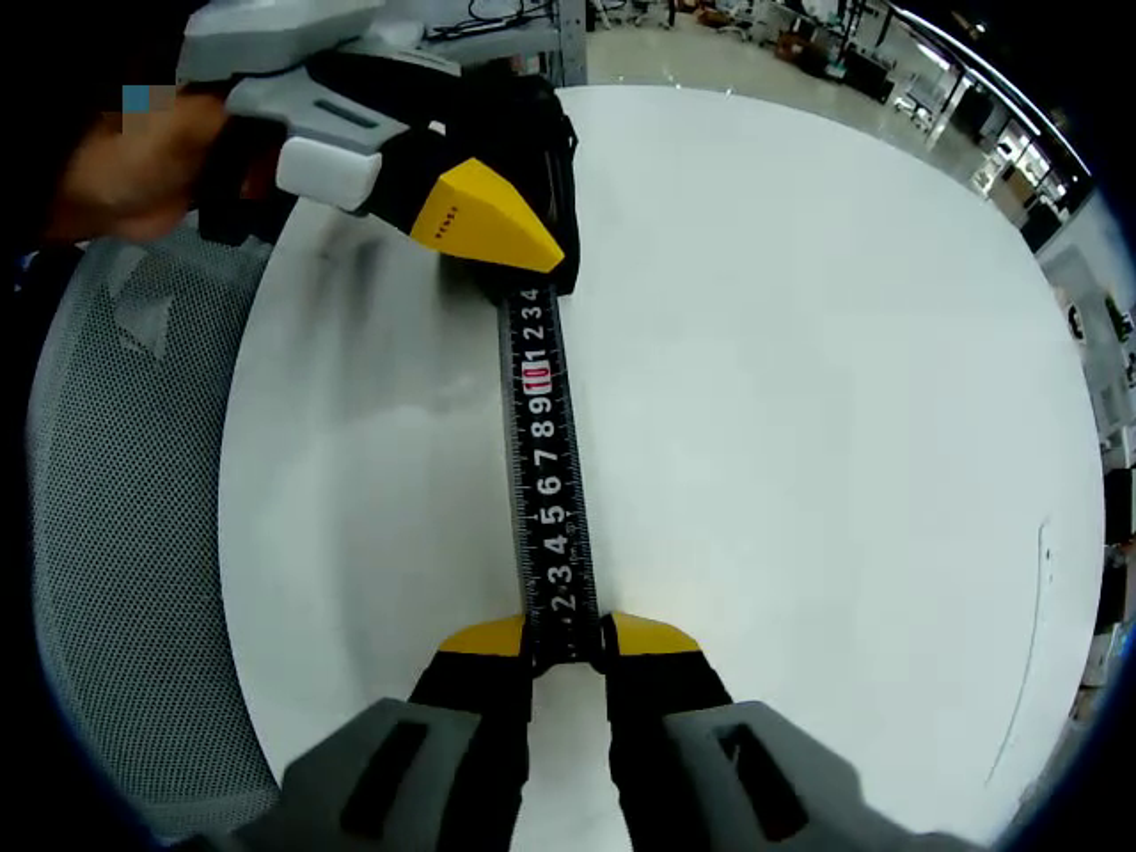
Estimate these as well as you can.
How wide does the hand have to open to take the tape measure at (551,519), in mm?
22 millimetres.
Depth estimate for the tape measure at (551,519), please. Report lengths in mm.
116 millimetres.
